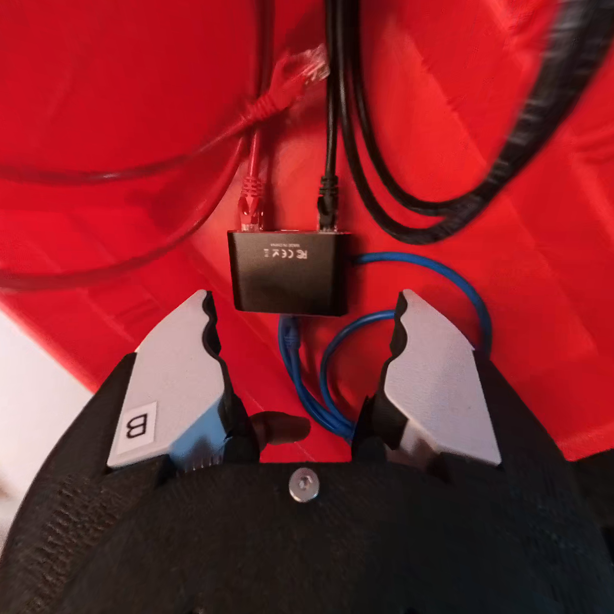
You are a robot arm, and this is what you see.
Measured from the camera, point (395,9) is 12.5 cm away.
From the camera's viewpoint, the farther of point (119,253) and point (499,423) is point (119,253).
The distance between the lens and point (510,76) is 10.0 cm.
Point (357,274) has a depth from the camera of 17.7 cm.
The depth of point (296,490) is 5.0 cm.
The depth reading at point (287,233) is 14.8 cm.
